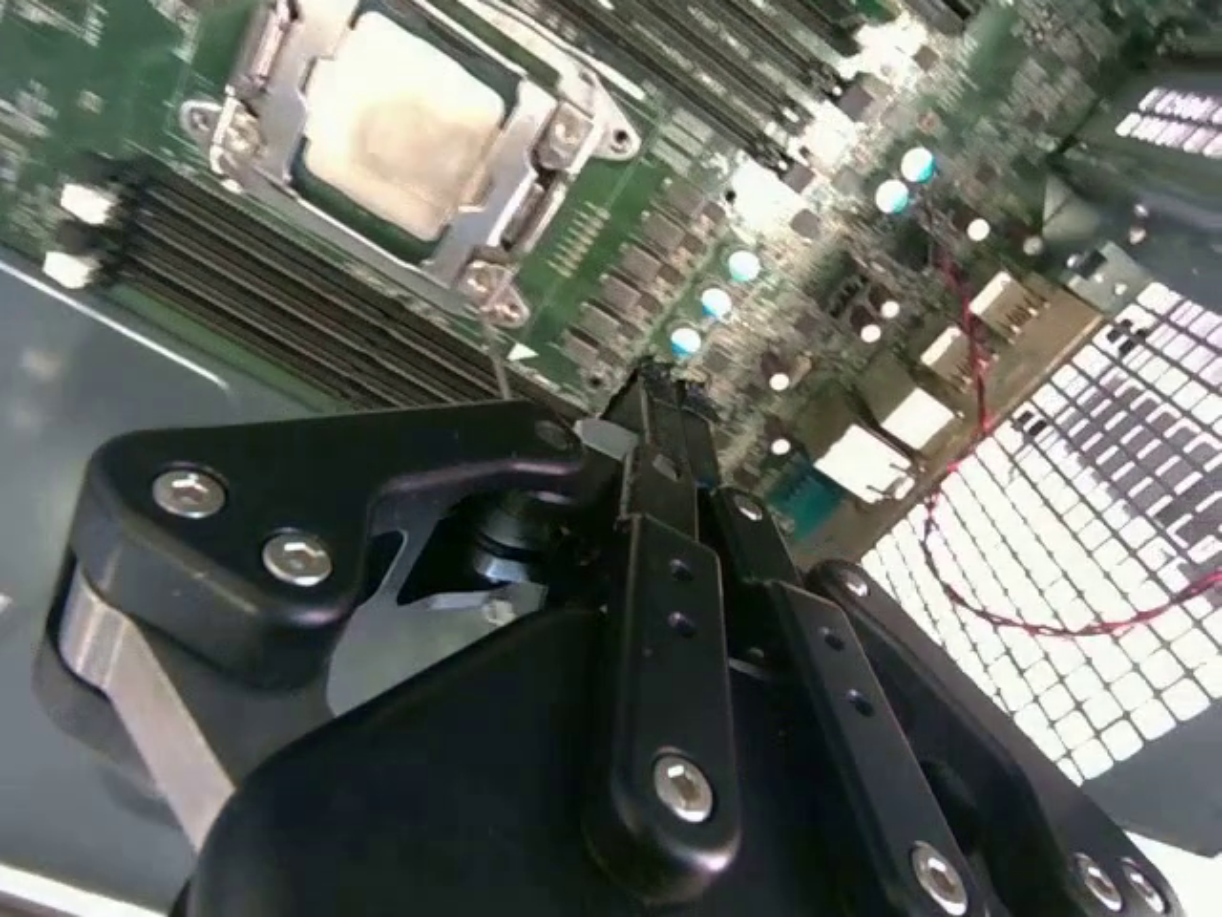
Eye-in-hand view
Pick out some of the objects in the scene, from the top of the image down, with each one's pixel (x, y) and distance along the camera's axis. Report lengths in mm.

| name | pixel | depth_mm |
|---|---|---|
| green motherboard | [791, 195] | 200 |
| metal mesh panel | [1100, 497] | 158 |

